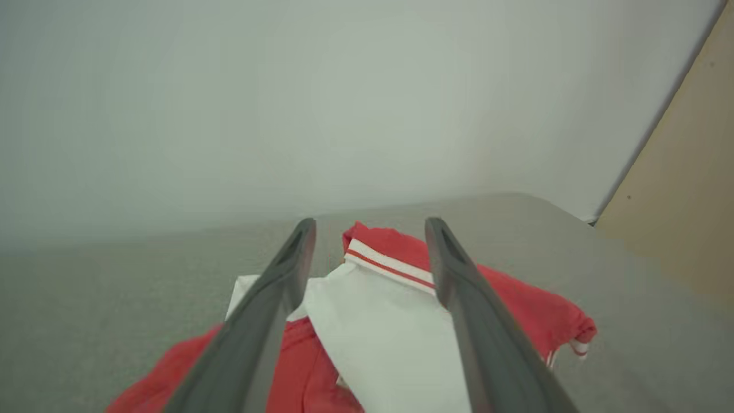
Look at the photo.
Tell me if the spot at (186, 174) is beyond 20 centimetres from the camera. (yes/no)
yes

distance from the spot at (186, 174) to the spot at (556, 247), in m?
0.592 metres

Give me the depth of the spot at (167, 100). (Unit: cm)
37.3 centimetres

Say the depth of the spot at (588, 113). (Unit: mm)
790 millimetres

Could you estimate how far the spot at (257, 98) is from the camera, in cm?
42.2 centimetres

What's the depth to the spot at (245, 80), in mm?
402 millimetres

